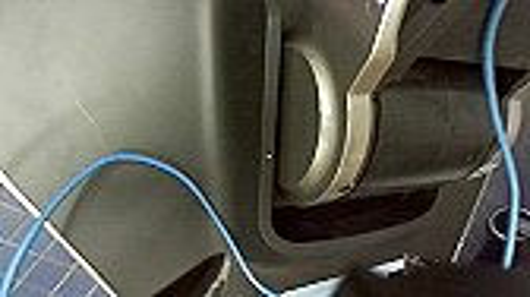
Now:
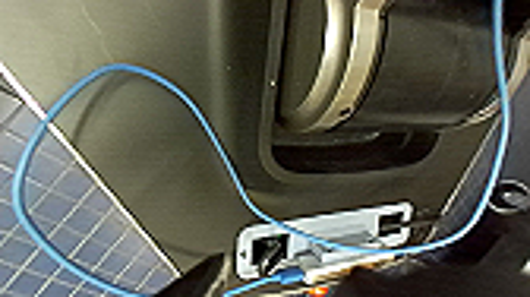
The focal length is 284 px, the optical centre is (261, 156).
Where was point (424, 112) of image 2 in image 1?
[423, 178]
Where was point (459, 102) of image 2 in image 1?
[455, 166]
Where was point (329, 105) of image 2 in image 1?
[329, 184]
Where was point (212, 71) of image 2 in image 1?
[208, 148]
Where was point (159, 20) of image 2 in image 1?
[154, 105]
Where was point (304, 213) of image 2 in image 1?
[306, 280]
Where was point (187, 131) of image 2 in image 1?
[185, 209]
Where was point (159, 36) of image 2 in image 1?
[154, 120]
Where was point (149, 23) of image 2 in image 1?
[144, 109]
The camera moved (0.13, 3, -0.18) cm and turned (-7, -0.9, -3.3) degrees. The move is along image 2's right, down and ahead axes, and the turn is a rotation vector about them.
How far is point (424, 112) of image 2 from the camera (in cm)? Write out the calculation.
Match in image 1: (423, 178)
Lens distortion: small
Without the rotation = (423, 178) rotated by (7, 0.9, 3.3) degrees = (428, 153)
Shift in y = 153 - 112 = 41 px
Pixels from centre = 153 - 156 = -3 px
Depth = (focal length * move down - pixels from centre * move ahead) / shift = (284 * 3 - (-3) * (-0.18)) / 41 = (852 - 0.54) / 41 = 851.46 / 41 = 20.8 cm
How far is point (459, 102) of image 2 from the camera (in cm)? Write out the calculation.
Match in image 1: (455, 166)
Lens distortion: small
Without the rotation = (455, 166) rotated by (7, 0.9, 3.3) degrees = (462, 143)
Shift in y = 143 - 102 = 41 px
Pixels from centre = 143 - 156 = -13 px
Depth = (focal length * move down - pixels from centre * move ahead) / shift = (284 * 3 - (-13) * (-0.18)) / 41 = (852 - 2.34) / 41 = 849.66 / 41 = 20.7 cm
